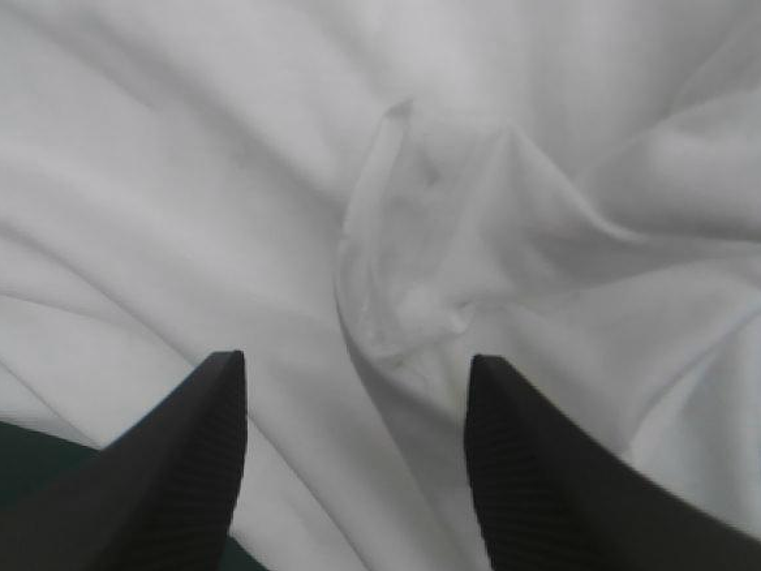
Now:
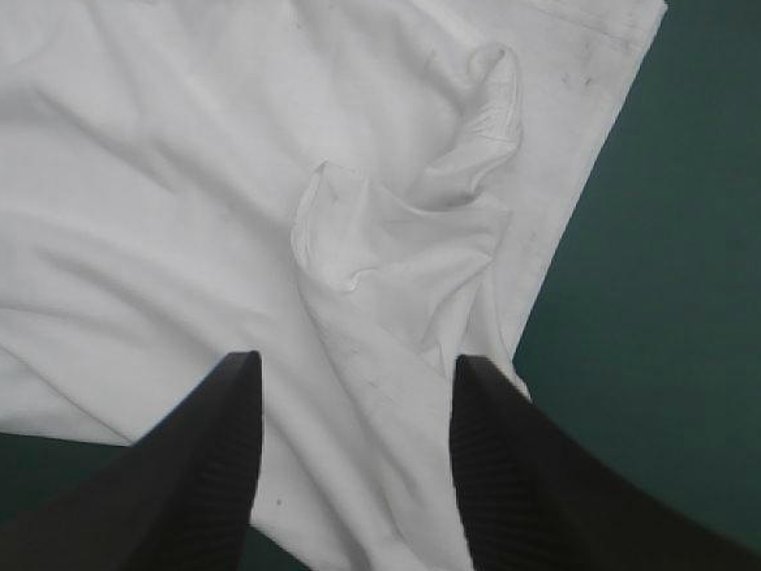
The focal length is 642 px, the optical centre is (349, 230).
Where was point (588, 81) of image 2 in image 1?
out of view
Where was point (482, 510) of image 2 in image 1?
on the gripper
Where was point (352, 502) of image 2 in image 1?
out of view
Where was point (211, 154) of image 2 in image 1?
[203, 52]
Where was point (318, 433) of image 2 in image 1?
[402, 532]
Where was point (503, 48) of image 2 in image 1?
out of view
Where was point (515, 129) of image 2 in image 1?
out of view
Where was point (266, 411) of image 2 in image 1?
[321, 483]
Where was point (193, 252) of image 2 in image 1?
[193, 224]
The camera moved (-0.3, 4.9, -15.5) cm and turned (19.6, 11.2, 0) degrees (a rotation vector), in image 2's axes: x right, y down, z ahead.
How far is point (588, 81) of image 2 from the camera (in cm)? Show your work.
In image 1: out of view, so can't triangulate
Depth by eye ≈ 29.0 cm
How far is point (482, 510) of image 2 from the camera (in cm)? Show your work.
In image 1: it moves with the camera, so can't triangulate
Depth by eye ≈ 9.9 cm
